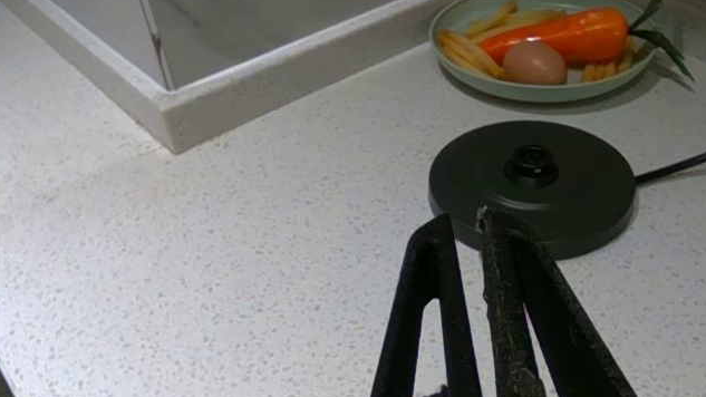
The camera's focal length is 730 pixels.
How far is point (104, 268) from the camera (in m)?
0.468
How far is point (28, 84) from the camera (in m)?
0.650
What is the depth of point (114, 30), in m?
0.571
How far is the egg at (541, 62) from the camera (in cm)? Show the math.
Actual size ~ 4.8 cm
Opposite edges: (503, 62), (564, 62)
Size in pixels = 564 - 503 = 61 px
Depth = focal length * actual size / size in pixels = 730 * 4.8 / 61 = 57.4 cm
